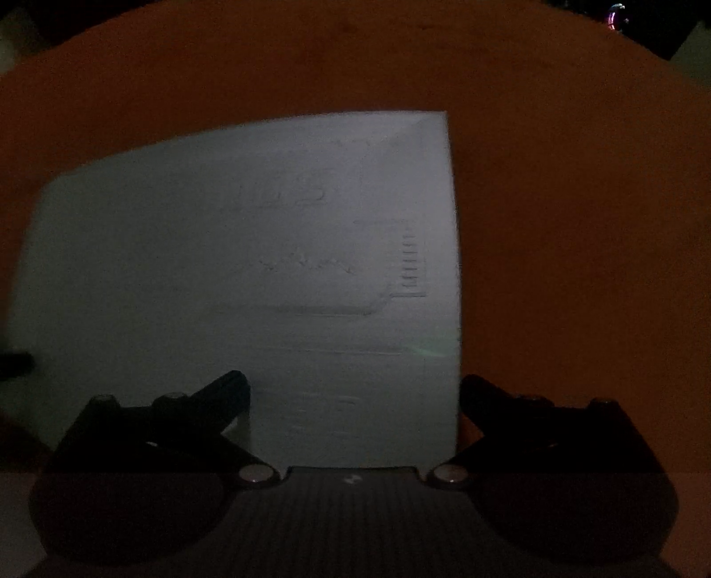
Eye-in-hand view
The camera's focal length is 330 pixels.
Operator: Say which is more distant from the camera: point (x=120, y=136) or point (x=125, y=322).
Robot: point (x=120, y=136)
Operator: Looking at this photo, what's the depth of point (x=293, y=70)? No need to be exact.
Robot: 24 cm
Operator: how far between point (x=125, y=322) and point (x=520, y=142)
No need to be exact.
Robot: 28 cm
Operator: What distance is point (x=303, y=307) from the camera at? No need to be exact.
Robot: 12 cm
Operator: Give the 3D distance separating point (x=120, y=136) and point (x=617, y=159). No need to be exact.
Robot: 47 cm
